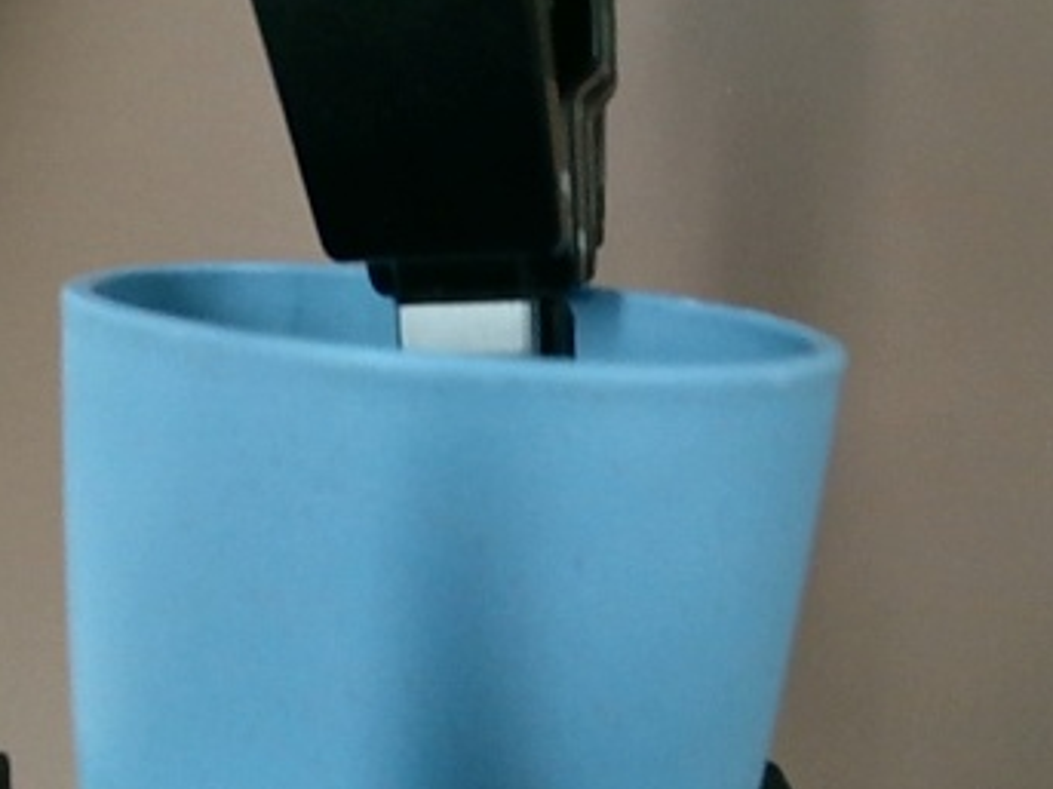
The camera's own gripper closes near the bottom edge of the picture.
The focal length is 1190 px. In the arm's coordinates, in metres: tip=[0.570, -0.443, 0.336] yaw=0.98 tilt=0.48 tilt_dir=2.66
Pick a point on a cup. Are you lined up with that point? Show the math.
Cup: pixel (437, 658)
Spot straight below the gripper: (367, 782)
Error right in the image ≈ 0.014 m
Error up in the image ≈ 0.009 m
Image right, in the arm's axes = (cos(yaw), sin(yaw)) = (cos(0.98), sin(0.98)) = (0.557, 0.830)
Image up, in the arm's axes = (-sin(yaw), cos(yaw)) = (-0.830, 0.557)
Move = error right × image right + error up × image up = 0.014 × (0.557, 0.830) + 0.009 × (-0.830, 0.557) = (0.000, 0.017) m
Goal = tip + move = (0.570, -0.443) + (0.000, 0.017) = (0.570, -0.426) m
Distance to move = √(0.000² + 0.017²) = 0.017 m
Lined up (within 0.02 m)? 0.017 < 0.02, so yes
